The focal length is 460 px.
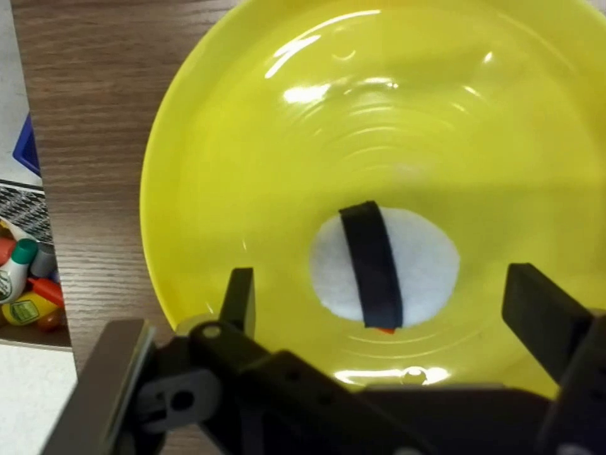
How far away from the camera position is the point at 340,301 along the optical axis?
20.1 centimetres

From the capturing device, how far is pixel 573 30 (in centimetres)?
14.9

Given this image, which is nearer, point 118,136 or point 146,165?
point 146,165

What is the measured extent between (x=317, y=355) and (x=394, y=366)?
0.03 m

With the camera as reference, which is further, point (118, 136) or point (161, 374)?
point (118, 136)

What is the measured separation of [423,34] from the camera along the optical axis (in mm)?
173

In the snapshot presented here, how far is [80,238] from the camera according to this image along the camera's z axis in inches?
8.75

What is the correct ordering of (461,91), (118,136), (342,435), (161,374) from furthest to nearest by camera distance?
1. (118,136)
2. (461,91)
3. (161,374)
4. (342,435)

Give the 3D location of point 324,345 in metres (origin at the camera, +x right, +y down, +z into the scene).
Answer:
(0.010, 0.053, 0.207)

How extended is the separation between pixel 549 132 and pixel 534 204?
0.03 metres

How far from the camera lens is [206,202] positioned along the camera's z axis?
0.20 meters

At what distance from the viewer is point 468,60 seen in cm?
17.2

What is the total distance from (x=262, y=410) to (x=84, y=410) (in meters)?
0.03

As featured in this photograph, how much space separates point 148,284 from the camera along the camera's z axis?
0.728ft

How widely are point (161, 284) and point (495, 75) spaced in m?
0.15

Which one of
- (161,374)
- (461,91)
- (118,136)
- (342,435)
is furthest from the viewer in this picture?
(118,136)

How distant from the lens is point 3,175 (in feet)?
3.40

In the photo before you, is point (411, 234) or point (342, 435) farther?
point (411, 234)

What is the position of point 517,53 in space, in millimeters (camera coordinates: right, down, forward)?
(76, -62, 165)

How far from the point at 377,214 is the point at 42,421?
4.079 ft

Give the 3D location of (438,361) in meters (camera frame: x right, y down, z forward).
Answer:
(0.058, 0.057, 0.199)

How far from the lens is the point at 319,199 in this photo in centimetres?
19.5

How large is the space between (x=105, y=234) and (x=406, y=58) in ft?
0.51
